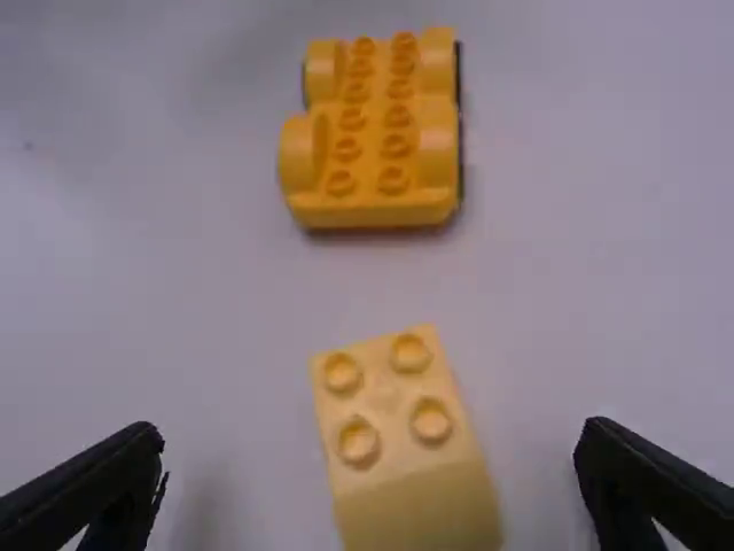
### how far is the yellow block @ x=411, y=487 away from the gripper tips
1.1 centimeters

